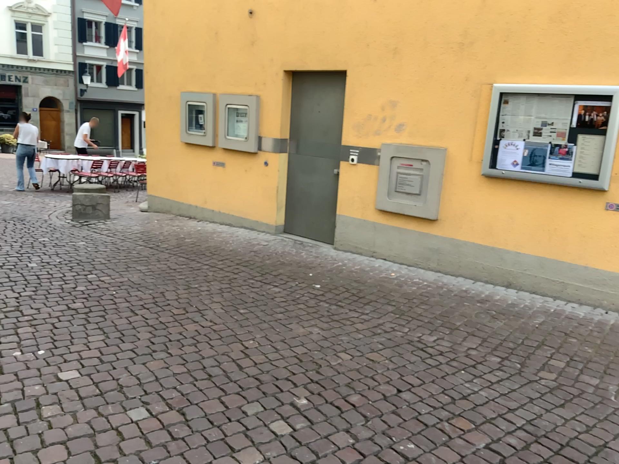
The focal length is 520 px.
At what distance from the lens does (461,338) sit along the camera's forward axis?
3.48 metres

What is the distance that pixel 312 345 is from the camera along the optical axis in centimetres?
321

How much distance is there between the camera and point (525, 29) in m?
4.44

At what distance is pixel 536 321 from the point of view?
3.82 metres

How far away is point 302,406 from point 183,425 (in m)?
0.57

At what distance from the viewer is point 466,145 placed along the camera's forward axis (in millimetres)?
4988

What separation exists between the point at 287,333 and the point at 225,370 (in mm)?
648

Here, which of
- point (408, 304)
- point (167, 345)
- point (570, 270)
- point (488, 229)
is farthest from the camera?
point (488, 229)

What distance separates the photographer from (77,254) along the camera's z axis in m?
4.98

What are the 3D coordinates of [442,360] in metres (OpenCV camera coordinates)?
(0.84, 0.78, 3.13)

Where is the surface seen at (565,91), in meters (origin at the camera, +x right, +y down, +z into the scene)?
(2.13, -1.14, 4.19)

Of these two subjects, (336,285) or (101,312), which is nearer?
(101,312)

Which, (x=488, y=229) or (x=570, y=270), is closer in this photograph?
(x=570, y=270)

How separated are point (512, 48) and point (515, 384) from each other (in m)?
3.03

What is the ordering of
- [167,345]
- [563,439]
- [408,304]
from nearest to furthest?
[563,439]
[167,345]
[408,304]

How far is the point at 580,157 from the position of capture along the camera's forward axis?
423cm

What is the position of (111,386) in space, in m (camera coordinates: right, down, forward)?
(-0.96, 0.77, 2.57)

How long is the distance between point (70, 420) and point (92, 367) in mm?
498

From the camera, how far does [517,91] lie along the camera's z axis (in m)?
4.46

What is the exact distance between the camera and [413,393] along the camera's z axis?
2.71 m

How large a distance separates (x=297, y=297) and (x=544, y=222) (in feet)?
7.50

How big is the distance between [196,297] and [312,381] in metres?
1.52

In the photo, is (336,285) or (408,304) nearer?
(408,304)
